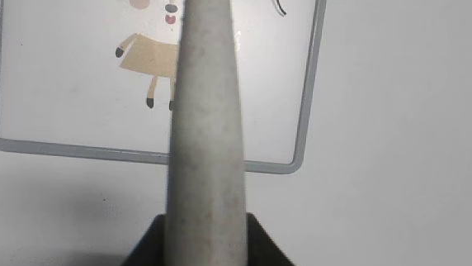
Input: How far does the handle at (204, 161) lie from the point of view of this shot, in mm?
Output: 91 mm
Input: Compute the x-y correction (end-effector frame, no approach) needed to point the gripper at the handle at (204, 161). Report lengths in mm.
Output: 1 mm left, then 36 mm up
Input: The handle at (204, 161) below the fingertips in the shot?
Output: no
